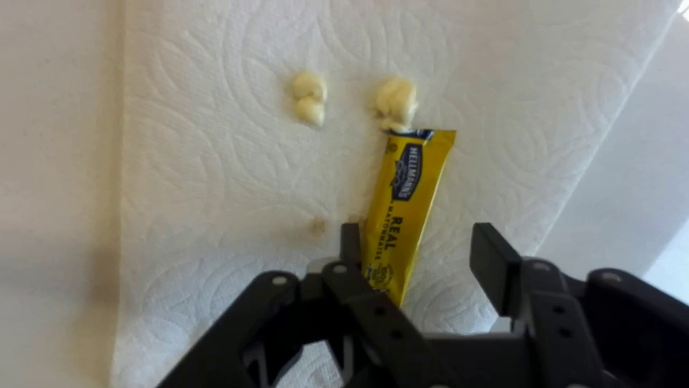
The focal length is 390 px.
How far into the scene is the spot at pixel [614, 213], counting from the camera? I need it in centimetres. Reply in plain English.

That's 20.0cm.

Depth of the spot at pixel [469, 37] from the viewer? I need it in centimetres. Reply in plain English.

The spot at pixel [469, 37] sits about 13.1cm away.

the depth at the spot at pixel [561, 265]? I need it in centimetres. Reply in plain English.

I'd say 20.8cm.

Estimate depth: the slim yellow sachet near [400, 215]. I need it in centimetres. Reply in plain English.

Close to 15.5cm.

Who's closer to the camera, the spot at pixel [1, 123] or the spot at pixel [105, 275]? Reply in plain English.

Pretty sure it's the spot at pixel [1, 123].

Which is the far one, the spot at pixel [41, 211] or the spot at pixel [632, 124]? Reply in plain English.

I'd go with the spot at pixel [632, 124].

